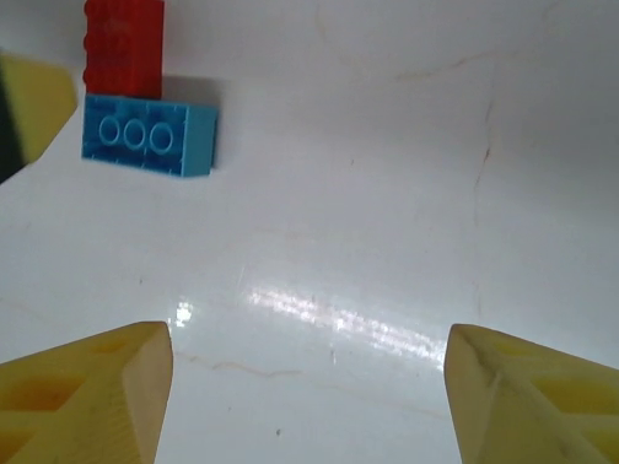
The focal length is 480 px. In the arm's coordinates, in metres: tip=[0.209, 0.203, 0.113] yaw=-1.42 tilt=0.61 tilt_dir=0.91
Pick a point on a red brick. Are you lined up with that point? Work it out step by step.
Red brick: pixel (123, 43)
Going straight down, the gripper lands at: (422, 254)
Offset right in the image ~ -0.132 m
Offset up in the image ~ 0.089 m
Image right, in the arm's axes = (cos(yaw), sin(yaw)) = (cos(-1.42), sin(-1.42)) = (0.150, -0.989)
Image up, in the arm's axes = (-sin(yaw), cos(yaw)) = (0.989, 0.150)
Move = offset right * image right + offset up * image up = -0.132 * (0.150, -0.989) + 0.089 * (0.989, 0.150) = (0.068, 0.144) m
Target = tip + move = (0.209, 0.203) + (0.068, 0.144) = (0.277, 0.347) m
Length of the move = sqrt(0.068**2 + 0.144**2) = 0.159 m
Lined up (within 0.02 m)? 0.159 >= 0.02, so no
